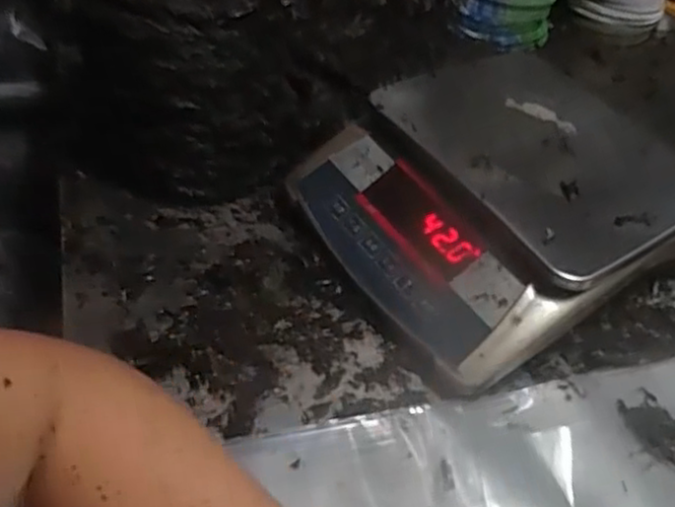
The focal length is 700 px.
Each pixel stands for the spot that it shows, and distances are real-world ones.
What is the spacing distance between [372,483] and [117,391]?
248mm

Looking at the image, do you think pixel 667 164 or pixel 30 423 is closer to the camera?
pixel 30 423

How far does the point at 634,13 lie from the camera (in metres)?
1.049

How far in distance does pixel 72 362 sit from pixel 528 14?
34.47 inches

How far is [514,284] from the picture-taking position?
0.587 m

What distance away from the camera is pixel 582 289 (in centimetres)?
56.7

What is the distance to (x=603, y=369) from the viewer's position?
615mm

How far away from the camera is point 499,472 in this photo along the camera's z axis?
530mm

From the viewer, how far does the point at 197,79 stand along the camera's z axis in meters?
0.652

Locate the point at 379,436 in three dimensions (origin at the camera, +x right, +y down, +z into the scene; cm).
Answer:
(3.3, 14.2, 54.9)

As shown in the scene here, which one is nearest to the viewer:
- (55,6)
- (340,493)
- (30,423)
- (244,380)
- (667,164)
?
(30,423)

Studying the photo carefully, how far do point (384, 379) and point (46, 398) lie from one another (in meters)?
0.335

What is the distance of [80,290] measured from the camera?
2.076 ft

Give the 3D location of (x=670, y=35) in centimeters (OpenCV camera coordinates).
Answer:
(51.7, -33.9, 109.7)

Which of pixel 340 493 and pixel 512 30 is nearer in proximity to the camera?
pixel 340 493

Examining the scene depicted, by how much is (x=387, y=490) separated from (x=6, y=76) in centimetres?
84.6

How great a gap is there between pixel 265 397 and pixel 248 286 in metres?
0.116

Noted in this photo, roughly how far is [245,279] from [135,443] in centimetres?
33.6

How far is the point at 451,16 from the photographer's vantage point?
1.038 m

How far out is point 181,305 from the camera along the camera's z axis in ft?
2.072

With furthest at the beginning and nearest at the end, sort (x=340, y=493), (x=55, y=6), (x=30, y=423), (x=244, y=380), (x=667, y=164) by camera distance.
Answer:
(x=55, y=6) → (x=667, y=164) → (x=244, y=380) → (x=340, y=493) → (x=30, y=423)

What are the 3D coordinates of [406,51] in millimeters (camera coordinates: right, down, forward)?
(99, -290, 1013)

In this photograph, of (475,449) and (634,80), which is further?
(634,80)
